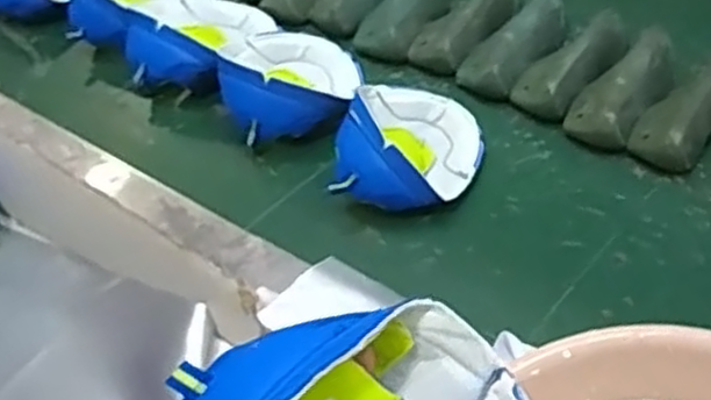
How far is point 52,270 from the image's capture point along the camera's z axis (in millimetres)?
826

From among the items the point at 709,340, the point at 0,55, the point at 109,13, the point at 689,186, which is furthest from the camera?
the point at 0,55

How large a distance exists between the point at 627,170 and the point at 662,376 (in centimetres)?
37.5

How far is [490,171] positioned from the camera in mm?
848

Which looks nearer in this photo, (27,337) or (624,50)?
(27,337)

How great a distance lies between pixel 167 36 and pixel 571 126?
0.479 meters

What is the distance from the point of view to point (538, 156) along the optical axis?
863mm

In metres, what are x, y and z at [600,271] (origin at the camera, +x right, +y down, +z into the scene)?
(0.232, 0.069, 0.737)

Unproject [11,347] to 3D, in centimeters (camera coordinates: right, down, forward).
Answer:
(-27.4, 12.1, 75.5)

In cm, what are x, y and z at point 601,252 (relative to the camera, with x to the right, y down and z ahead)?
(23.8, 5.2, 75.2)

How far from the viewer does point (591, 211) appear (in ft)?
2.614

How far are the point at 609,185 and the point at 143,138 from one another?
21.34 inches

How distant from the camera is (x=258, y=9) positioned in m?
1.115

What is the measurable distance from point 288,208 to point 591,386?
432mm

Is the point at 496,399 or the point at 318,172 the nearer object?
the point at 496,399

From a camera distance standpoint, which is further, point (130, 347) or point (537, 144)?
point (537, 144)

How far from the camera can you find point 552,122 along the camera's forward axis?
89.2cm

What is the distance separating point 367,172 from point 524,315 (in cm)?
21.0

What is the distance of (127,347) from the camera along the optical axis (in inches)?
28.68

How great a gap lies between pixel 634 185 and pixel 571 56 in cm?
19.3

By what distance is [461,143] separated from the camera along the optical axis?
0.886 metres

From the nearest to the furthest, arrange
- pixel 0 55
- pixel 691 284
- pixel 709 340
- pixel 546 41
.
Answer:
1. pixel 709 340
2. pixel 691 284
3. pixel 546 41
4. pixel 0 55

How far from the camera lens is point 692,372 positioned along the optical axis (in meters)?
0.482
